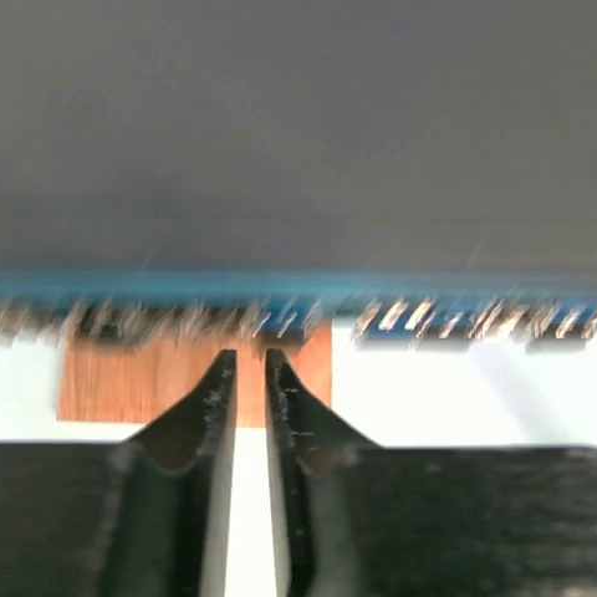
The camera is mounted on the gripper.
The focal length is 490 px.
How far away is the wooden board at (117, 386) from the hand's fingertips? No need to be exact. Tell me briefly.
It measures 0.27 m.
